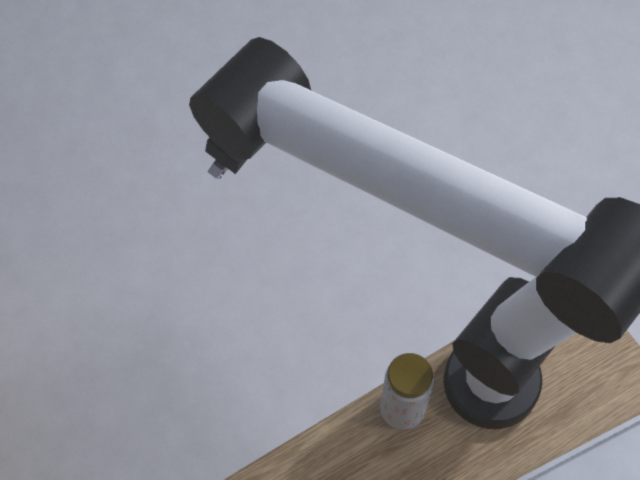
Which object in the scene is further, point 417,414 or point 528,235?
point 417,414

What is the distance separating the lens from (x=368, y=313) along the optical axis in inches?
102.92

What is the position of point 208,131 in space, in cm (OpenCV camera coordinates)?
(-14.5, -14.1, 151.8)

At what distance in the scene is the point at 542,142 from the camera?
110.87 inches

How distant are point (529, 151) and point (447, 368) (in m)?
1.21

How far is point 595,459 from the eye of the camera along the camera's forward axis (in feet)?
5.50

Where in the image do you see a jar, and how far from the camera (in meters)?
(406, 391), 1.564 meters

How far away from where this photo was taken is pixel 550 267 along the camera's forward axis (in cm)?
123.2

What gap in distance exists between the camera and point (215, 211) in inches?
107.34

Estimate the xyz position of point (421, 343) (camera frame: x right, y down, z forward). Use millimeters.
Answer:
(225, 230, 2583)

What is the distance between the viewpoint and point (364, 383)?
254.1cm

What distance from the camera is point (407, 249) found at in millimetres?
2686

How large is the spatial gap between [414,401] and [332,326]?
3.367 feet

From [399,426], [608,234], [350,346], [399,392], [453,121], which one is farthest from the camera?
[453,121]

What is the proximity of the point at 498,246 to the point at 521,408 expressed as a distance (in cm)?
46.0

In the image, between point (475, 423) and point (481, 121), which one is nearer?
point (475, 423)

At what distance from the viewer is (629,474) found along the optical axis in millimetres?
1666

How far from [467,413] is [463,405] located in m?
0.01
